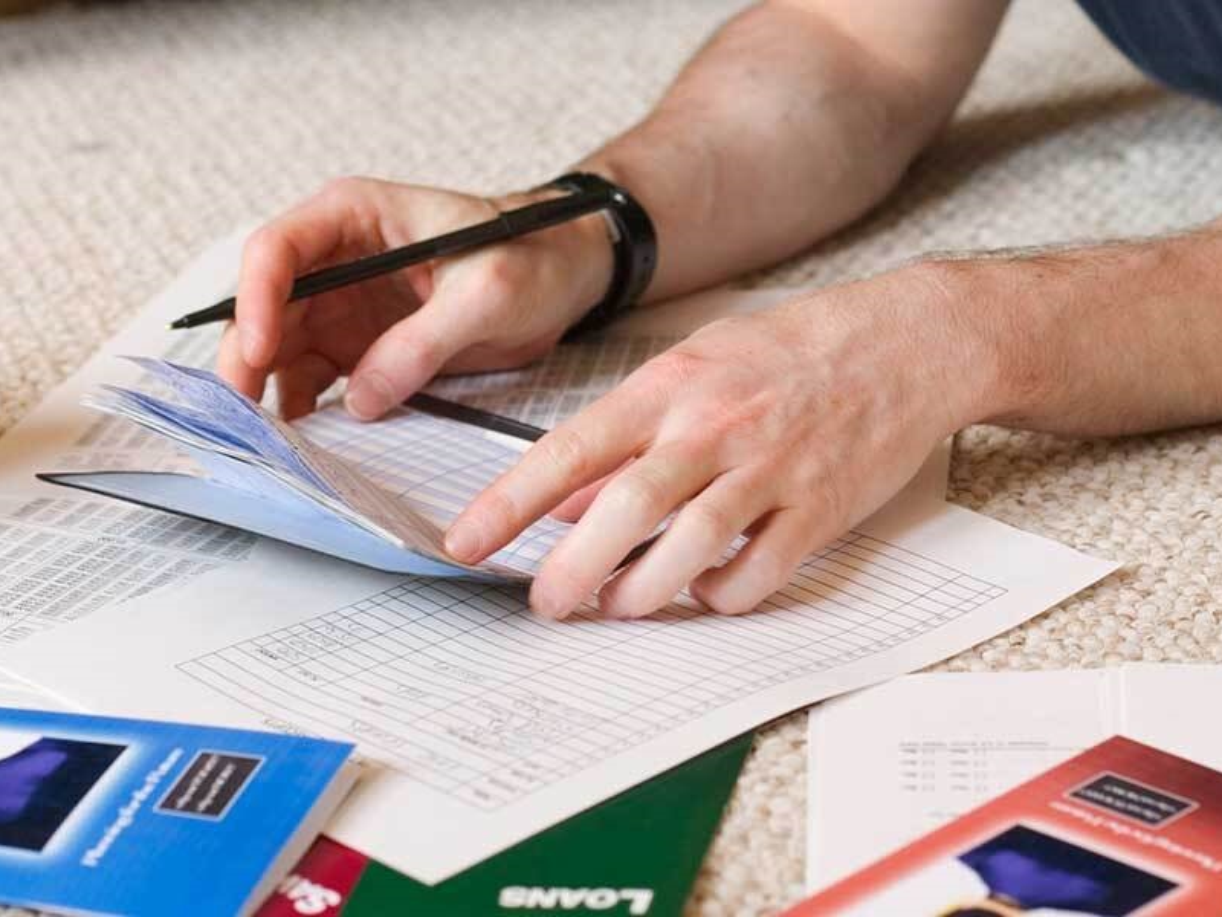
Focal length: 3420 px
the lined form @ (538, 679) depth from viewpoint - 79.1 centimeters
